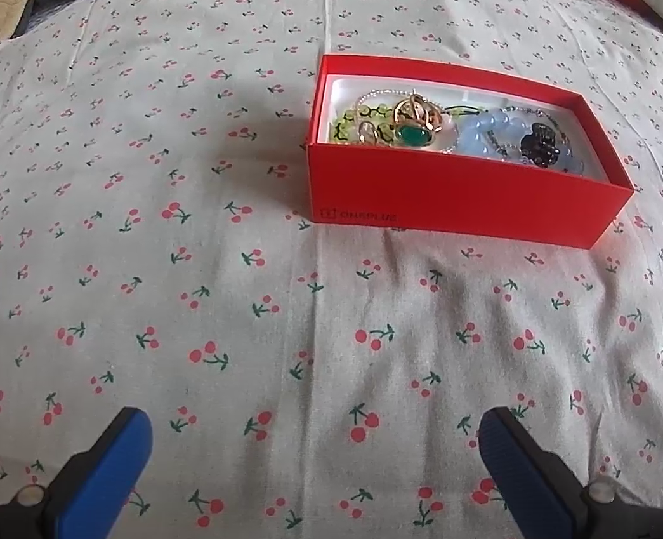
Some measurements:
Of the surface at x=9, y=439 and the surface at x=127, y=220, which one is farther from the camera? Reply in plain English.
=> That's the surface at x=127, y=220.
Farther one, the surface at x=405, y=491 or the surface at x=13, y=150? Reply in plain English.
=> The farther one is the surface at x=13, y=150.
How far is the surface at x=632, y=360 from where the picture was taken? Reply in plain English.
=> Somewhere near 164 millimeters.
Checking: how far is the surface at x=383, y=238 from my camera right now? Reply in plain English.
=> 210 millimeters from the camera.
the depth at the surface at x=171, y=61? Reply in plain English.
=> I'd say 300 millimeters.
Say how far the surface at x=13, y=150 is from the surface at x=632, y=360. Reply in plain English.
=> Looks like 504 millimeters.
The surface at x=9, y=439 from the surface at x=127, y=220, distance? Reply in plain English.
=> Roughly 143 millimeters.
